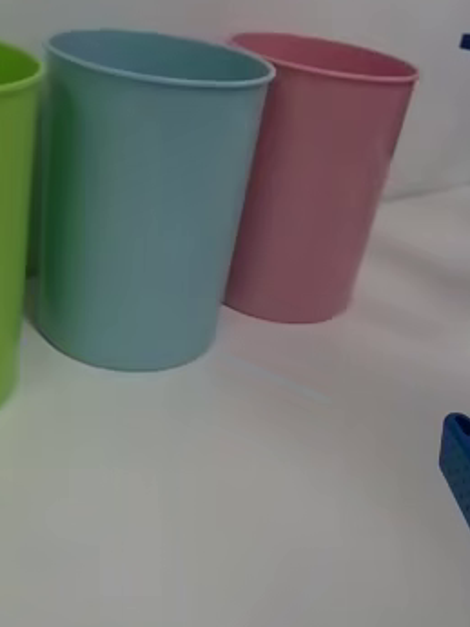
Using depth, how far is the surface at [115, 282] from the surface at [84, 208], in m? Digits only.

0.059

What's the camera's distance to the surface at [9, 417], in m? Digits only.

0.477

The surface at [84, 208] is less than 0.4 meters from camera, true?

No

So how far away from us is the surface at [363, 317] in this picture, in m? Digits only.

0.673

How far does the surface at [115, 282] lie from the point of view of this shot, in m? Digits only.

0.504

